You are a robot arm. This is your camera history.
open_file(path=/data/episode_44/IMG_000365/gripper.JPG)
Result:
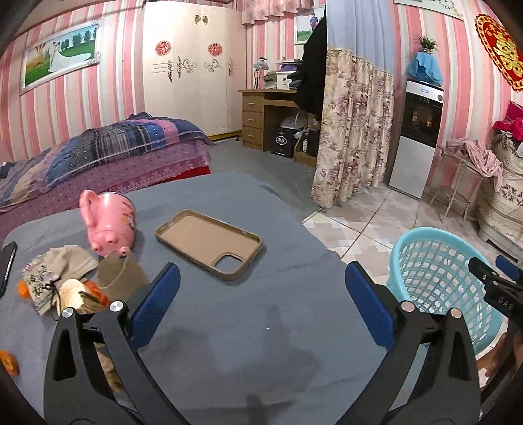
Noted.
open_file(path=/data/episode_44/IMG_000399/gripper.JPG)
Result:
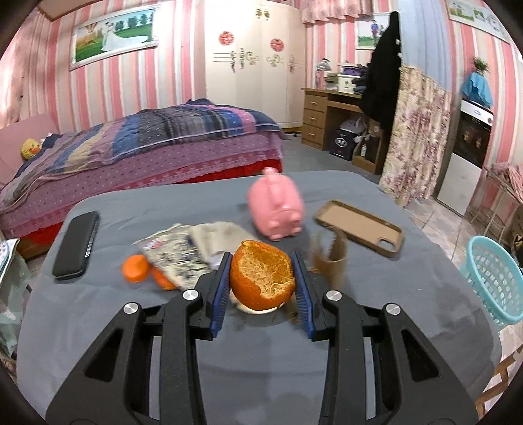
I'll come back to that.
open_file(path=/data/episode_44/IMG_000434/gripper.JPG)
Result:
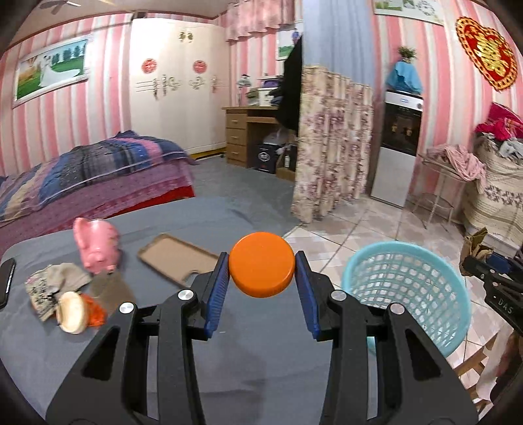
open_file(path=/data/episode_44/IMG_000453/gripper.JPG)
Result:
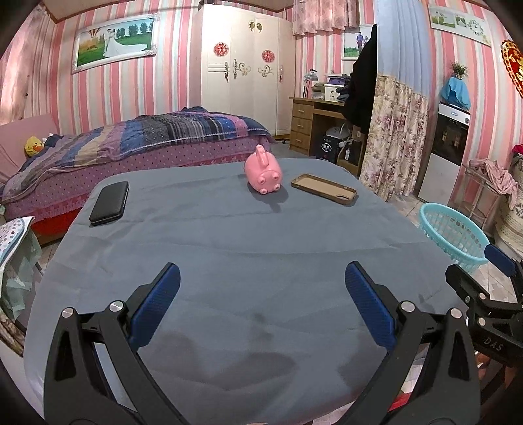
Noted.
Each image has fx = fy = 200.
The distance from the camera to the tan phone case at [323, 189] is 0.45 m.
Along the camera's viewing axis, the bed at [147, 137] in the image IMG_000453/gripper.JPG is 1.02 m out.
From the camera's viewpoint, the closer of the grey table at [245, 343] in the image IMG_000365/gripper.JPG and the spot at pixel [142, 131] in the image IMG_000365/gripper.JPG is the grey table at [245, 343] in the image IMG_000365/gripper.JPG.
